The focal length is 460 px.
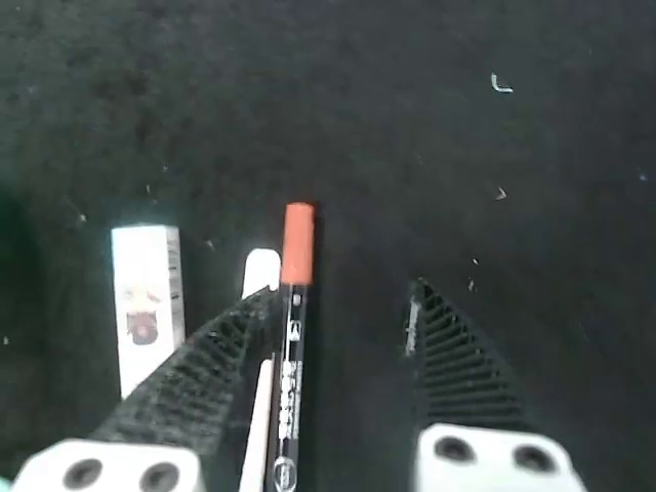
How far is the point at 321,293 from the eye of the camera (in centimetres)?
15.6

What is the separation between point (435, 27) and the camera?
0.157m

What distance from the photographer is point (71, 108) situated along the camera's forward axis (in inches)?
6.20

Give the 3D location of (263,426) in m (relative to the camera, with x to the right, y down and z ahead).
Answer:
(-0.018, 0.059, 0.146)

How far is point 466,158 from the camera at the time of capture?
0.156m

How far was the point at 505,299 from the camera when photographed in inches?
6.14

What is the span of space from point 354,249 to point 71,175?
9.8cm

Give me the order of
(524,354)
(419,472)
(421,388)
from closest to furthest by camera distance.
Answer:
(419,472)
(421,388)
(524,354)

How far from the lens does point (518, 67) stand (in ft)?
0.514

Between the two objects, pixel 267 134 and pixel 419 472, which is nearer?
pixel 419 472

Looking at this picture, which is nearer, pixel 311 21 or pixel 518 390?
pixel 518 390

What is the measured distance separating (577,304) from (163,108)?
0.503 feet

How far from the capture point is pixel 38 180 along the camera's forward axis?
157 mm

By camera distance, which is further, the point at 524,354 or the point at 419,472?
the point at 524,354

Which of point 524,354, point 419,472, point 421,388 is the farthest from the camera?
point 524,354

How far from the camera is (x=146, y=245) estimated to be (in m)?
0.140

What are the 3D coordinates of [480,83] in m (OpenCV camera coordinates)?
(0.053, -0.052, 0.157)

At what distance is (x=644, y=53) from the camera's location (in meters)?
0.156

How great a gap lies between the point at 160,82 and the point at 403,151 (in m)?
0.085

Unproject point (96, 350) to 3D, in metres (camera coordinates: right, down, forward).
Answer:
(-0.075, 0.037, 0.157)

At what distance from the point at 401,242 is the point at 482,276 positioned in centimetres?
2.9

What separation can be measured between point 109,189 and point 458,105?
0.121 m

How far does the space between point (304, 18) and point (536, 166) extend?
0.092 metres
